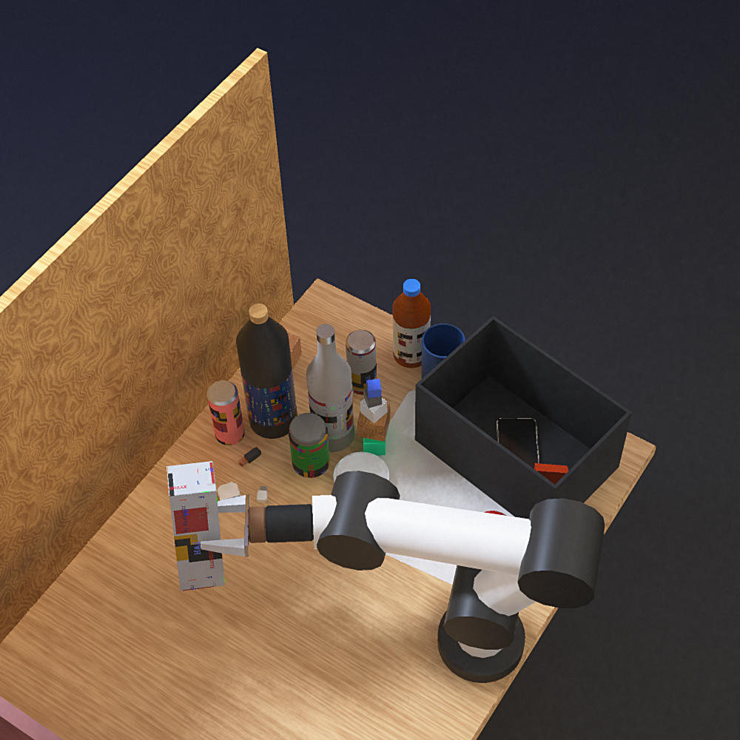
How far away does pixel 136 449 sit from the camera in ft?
8.094

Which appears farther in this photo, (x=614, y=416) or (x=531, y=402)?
(x=531, y=402)

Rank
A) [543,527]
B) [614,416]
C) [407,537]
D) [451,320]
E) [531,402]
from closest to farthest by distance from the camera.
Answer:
1. [543,527]
2. [407,537]
3. [614,416]
4. [531,402]
5. [451,320]

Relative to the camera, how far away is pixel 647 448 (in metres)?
2.386

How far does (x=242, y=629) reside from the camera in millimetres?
2197

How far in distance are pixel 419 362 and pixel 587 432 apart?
13.38 inches

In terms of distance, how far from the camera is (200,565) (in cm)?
207.1

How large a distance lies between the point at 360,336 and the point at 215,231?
0.311 metres

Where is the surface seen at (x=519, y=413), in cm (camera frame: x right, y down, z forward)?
(26.8, 7.8, 243.1)

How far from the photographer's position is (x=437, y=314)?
346.1cm

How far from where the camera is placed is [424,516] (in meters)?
1.979

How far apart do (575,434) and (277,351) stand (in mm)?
560

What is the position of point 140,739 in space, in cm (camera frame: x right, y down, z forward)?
(-35.5, 57.2, 209.1)

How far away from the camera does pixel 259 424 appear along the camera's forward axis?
7.826 ft

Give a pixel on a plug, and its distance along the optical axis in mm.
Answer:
(262, 494), 2333 mm

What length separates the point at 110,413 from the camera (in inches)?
91.58

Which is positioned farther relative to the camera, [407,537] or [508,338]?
[508,338]

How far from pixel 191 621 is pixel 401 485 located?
430mm
